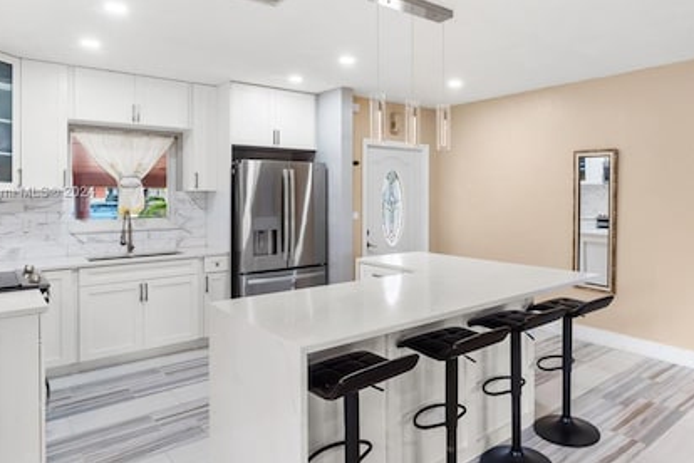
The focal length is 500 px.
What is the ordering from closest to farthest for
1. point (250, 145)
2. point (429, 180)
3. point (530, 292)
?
point (530, 292) < point (250, 145) < point (429, 180)

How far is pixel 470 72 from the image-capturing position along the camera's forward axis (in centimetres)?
426

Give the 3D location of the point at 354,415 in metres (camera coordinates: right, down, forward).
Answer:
(0.04, 0.70, 2.02)

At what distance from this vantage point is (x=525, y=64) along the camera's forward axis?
3.93m

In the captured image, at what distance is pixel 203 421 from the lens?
3.40m

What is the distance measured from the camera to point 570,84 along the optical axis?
4524mm

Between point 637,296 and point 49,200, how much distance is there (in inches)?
200

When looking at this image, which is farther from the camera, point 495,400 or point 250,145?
point 250,145

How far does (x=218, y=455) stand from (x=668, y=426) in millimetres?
2574

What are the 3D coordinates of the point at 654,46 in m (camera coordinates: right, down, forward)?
(2.22, -1.34, 3.28)

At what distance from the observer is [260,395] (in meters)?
2.13

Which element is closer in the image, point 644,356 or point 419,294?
point 419,294

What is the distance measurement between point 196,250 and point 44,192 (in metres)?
1.30

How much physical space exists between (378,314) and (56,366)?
3175 millimetres

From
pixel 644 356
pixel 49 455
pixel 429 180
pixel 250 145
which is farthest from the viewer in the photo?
pixel 429 180

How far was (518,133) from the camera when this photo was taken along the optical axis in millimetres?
5096

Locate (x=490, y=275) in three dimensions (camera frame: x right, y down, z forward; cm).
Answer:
(92, 28, 313)

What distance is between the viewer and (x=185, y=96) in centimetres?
486

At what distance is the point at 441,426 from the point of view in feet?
8.53

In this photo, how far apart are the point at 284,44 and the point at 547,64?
212 centimetres

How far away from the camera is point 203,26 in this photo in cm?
324

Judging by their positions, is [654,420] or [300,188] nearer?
[654,420]

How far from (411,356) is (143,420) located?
2.18 m
